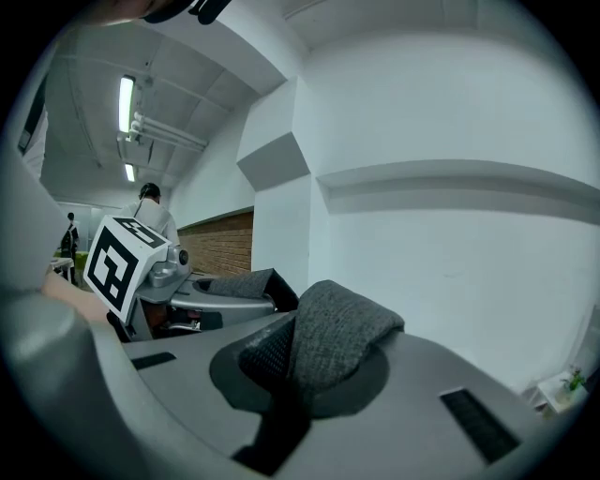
how far is the point at (344, 240) from the point at (182, 187) in real life
Approx. 149.6 in.
how far is the point at (188, 141) from the point at (234, 211) in real life
Approx. 83.2 in.
how far is the point at (263, 184) from the point at (286, 182) in real life
Approx. 6.5 in.
